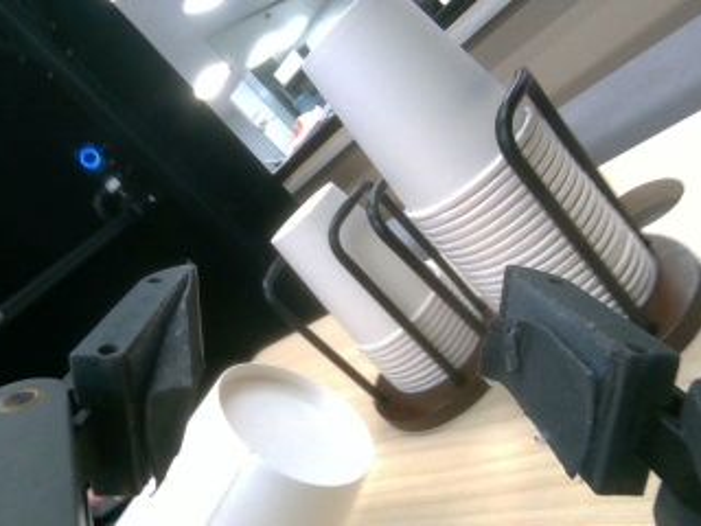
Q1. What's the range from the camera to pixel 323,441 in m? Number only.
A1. 0.14

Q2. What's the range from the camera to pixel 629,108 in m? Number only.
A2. 1.96

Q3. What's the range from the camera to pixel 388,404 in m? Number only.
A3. 0.32

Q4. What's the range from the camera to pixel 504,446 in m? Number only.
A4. 0.24

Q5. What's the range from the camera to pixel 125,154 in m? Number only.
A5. 1.47

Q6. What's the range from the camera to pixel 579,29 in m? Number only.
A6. 1.40

